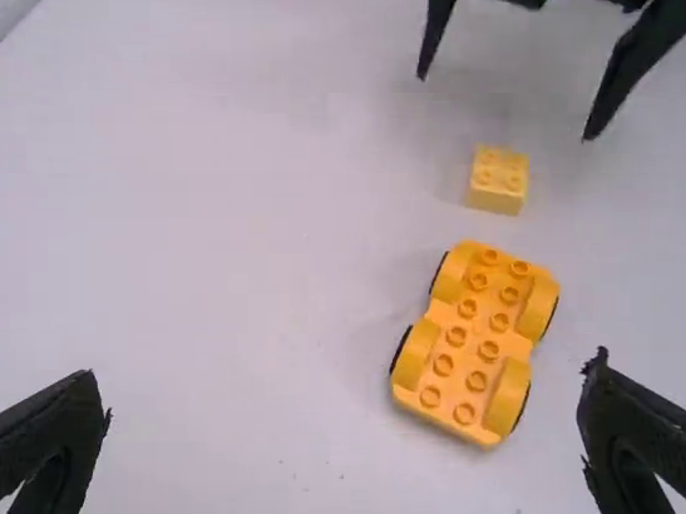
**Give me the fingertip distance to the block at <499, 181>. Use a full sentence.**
The block at <499, 181> is located 8.7 in from the end effector's fingertips.

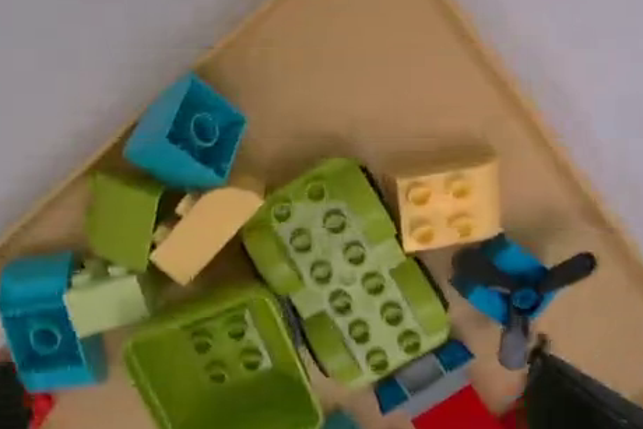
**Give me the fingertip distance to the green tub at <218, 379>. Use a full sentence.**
The green tub at <218, 379> is located 5.6 in from the end effector's fingertips.

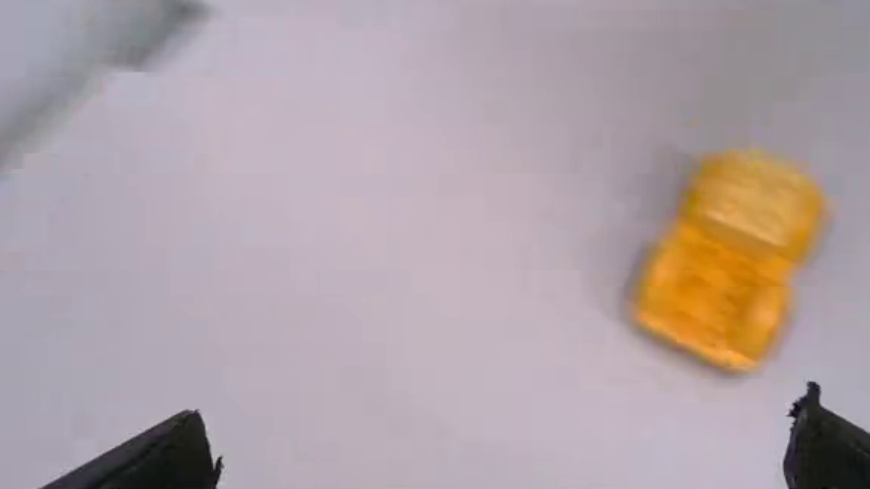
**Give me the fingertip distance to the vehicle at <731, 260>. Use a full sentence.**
The vehicle at <731, 260> is located 7.4 in from the end effector's fingertips.

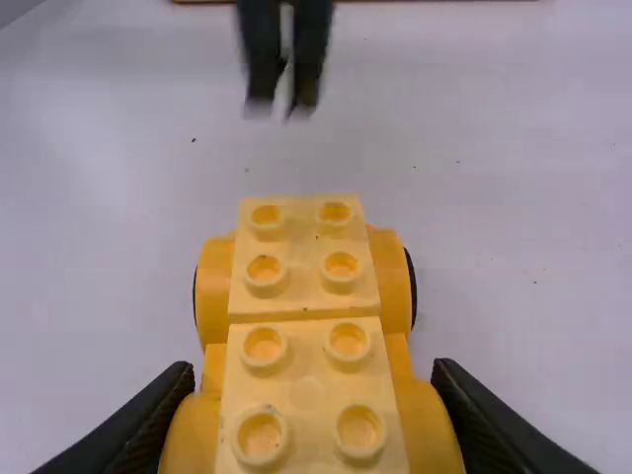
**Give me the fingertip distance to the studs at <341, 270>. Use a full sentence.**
The studs at <341, 270> is located 1.2 in from the end effector's fingertips.

